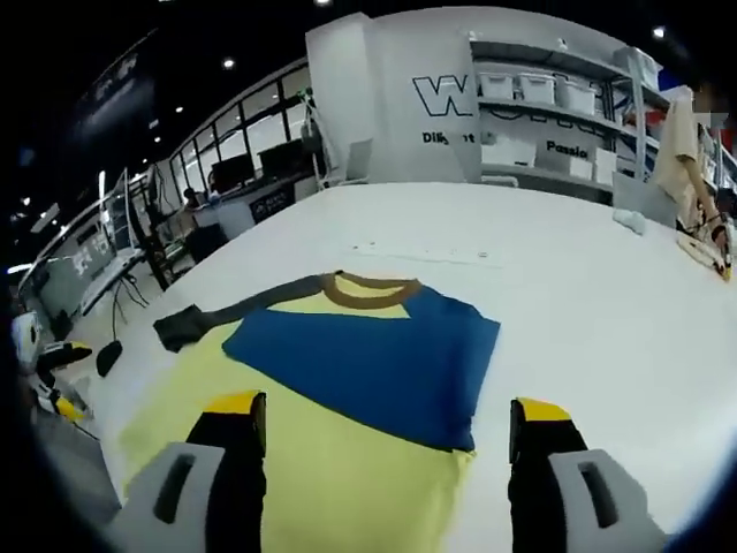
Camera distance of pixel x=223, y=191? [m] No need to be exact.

Depth: 2.15 meters.

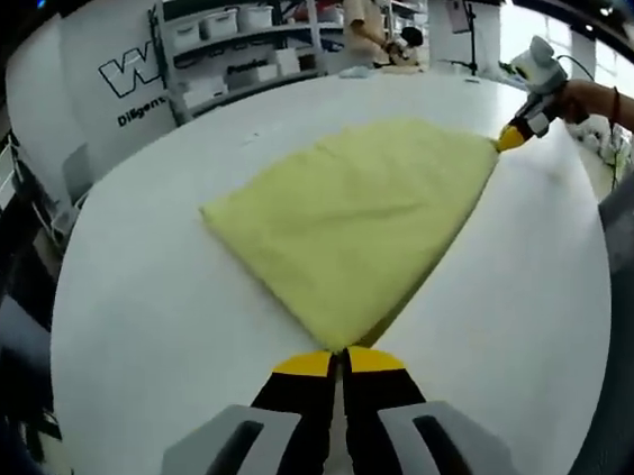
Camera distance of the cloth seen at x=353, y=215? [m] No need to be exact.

Depth: 0.19 meters.

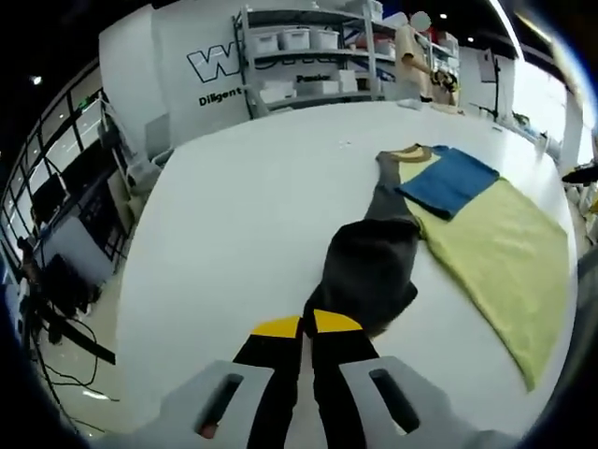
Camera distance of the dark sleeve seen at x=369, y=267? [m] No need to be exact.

Depth: 0.14 meters.

